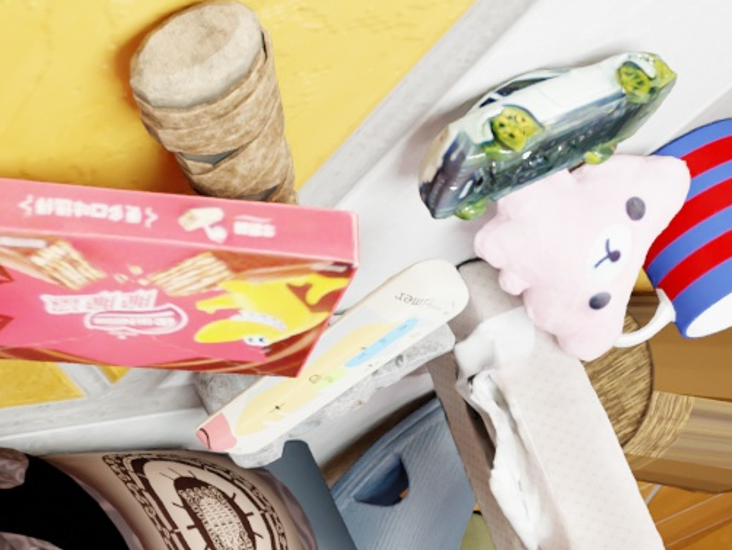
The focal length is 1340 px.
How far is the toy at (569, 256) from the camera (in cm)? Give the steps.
Edge pixels: (474, 233), (662, 232)
Real size ≈ 8.3 cm
Apparent size = √((662 − 474)² + (233 − 232)²) = 188 px
Depth = focal length × real size ÷ apparent size = 1340 × 8.3 ÷ 188 = 59.2 cm
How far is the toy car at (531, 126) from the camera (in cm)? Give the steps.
Edge pixels: (418, 189), (676, 73)
Real size ≈ 10.6 cm
Apparent size = √((676 − 418)² + (189 − 73)²) = 283 px
Depth = focal length × real size ÷ apparent size = 1340 × 10.6 ÷ 283 = 50.2 cm
